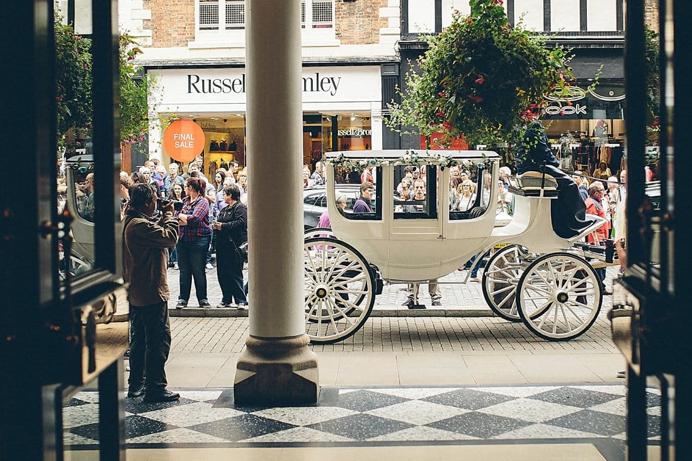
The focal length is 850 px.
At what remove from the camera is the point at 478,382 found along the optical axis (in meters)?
6.56

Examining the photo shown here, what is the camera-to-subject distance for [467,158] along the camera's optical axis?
8198 millimetres

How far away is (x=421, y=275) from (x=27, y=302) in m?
6.09

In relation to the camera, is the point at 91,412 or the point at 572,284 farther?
the point at 572,284

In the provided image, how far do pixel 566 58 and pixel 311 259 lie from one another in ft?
10.1

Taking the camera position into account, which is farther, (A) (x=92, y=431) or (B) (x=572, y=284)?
(B) (x=572, y=284)

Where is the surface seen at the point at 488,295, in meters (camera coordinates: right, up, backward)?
(1.48, -0.67, -8.76)

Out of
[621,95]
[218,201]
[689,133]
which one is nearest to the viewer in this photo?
[689,133]

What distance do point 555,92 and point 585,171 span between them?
41.0 ft

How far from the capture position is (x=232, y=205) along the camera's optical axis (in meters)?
9.77

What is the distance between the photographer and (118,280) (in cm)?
343

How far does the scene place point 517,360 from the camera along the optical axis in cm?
740

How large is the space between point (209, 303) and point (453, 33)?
5081 millimetres

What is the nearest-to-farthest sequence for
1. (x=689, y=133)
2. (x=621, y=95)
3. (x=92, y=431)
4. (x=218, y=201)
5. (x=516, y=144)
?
(x=689, y=133) → (x=92, y=431) → (x=516, y=144) → (x=218, y=201) → (x=621, y=95)

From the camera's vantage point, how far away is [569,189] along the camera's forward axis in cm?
844

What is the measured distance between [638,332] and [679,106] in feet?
2.75

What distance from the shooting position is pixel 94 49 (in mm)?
3493

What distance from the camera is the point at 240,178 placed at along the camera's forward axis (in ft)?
51.9

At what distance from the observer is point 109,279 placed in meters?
3.36

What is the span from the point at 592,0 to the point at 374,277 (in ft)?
39.2

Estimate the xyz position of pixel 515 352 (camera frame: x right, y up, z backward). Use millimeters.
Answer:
(1555, -1118, -7739)

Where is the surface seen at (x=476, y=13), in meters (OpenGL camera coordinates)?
(1.07, 1.78, -6.81)

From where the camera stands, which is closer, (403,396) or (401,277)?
(403,396)
